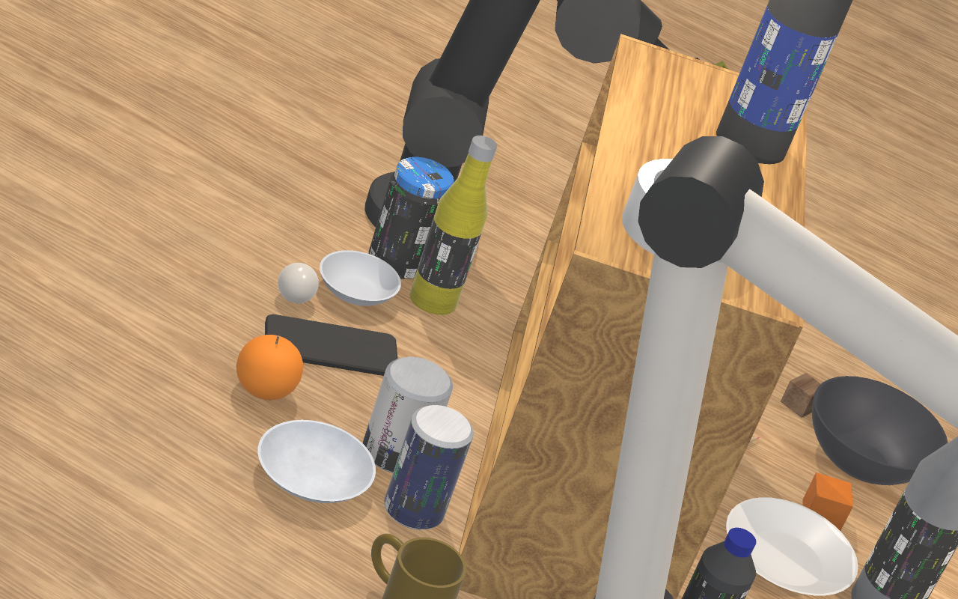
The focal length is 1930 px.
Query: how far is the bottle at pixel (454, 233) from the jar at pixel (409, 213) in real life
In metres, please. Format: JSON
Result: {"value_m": 0.08}
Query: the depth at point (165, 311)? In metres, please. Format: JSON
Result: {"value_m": 2.20}
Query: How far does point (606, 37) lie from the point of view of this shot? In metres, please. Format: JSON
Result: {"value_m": 2.25}
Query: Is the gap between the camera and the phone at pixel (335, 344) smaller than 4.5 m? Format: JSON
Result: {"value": true}
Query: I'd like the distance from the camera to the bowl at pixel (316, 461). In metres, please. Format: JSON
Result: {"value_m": 2.06}
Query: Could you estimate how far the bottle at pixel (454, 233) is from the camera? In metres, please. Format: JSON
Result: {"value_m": 2.28}
